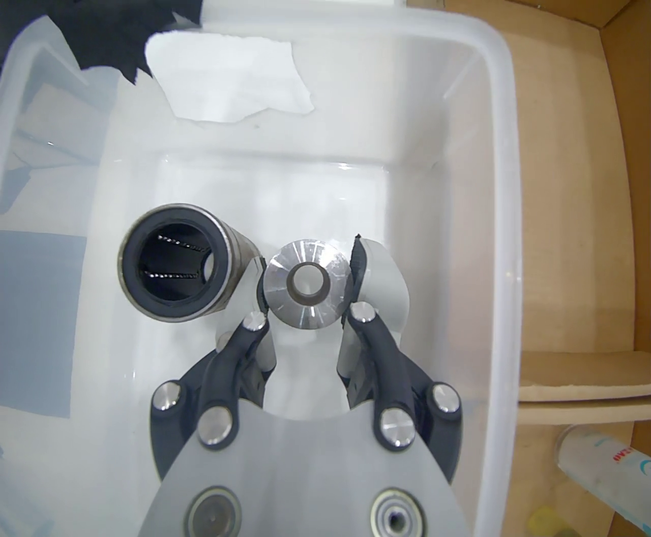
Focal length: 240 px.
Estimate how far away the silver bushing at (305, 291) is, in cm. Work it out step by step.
True size ≈ 4.2 cm
Edge pixels: (301, 329), (313, 239)
Size in the image = √((313 − 301)² + (329 − 239)²) = 91 px
Distance = focal length × true size / size in the image = 240 × 4.2 / 91 = 11.1 cm
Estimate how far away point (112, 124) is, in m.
0.140
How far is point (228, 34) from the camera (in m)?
0.090
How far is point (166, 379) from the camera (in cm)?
16.5
